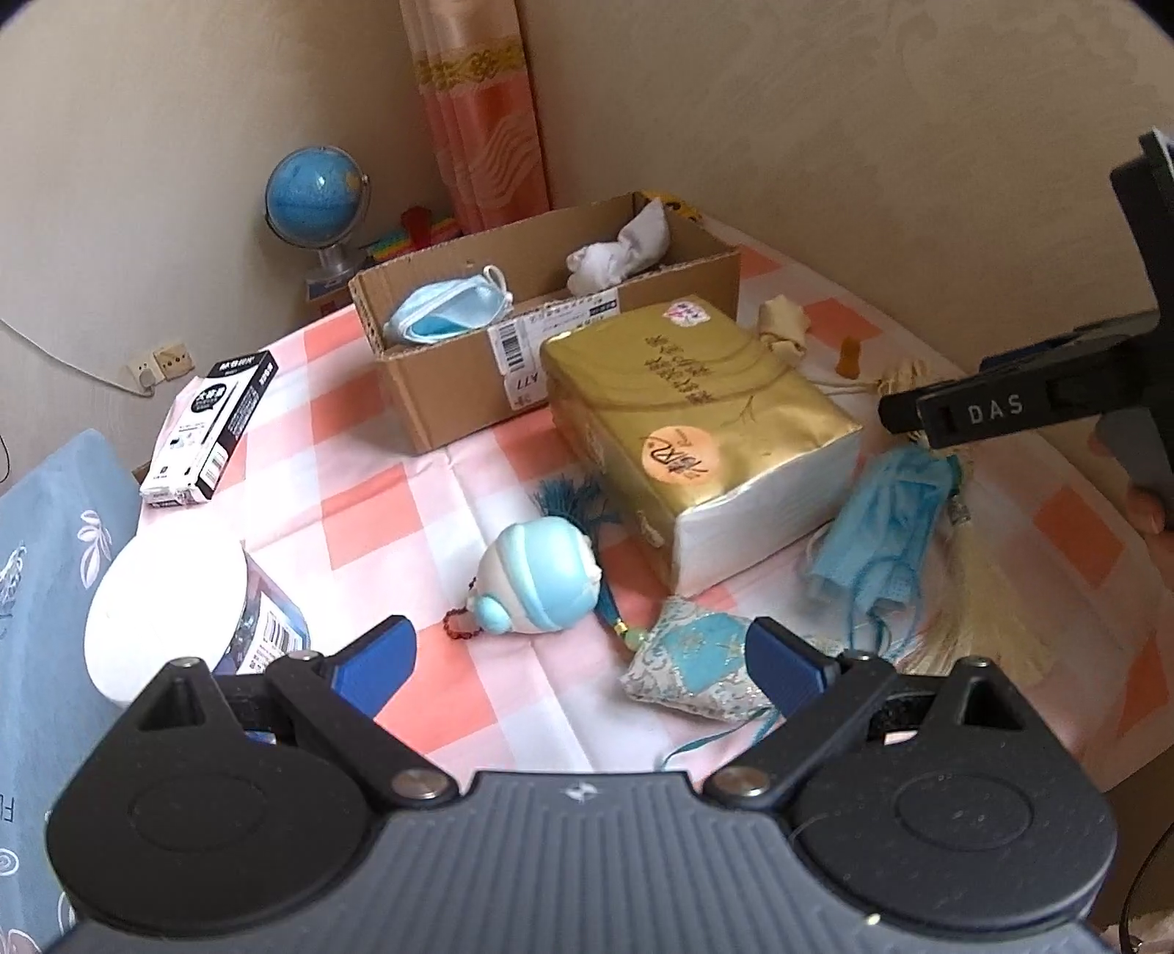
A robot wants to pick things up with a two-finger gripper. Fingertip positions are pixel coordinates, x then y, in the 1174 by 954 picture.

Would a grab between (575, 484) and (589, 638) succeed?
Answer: No

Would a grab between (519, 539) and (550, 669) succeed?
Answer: Yes

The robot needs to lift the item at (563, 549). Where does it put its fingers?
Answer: [[453, 620], [610, 554]]

